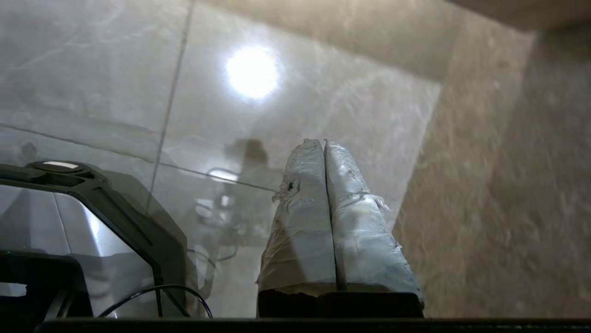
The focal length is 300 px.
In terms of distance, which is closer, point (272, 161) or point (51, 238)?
point (51, 238)

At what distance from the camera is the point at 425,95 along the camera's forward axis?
66.6 centimetres

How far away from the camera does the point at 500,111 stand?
0.468 meters

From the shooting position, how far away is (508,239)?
0.414m

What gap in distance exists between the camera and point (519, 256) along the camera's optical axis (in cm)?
39.3

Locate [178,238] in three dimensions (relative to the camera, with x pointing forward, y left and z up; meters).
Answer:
(0.641, 0.255, -0.156)

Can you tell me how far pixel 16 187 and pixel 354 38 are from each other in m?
0.612

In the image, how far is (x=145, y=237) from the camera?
45.5cm

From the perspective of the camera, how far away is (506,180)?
434 millimetres

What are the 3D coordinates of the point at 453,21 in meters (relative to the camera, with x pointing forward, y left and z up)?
(0.633, -0.342, 0.317)

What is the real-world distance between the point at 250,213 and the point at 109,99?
361 mm

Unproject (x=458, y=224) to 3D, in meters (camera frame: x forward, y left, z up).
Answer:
(0.508, -0.283, -0.099)

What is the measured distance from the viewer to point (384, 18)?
0.619 m

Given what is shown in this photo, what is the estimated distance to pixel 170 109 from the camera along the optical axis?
0.586 metres

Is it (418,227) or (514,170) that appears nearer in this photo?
(514,170)

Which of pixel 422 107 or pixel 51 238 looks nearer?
pixel 51 238

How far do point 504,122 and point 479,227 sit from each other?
17.0cm

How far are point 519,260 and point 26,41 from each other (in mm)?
862

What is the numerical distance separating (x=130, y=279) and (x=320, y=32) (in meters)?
0.553

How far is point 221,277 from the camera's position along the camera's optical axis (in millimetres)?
675

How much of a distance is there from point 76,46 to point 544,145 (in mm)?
773
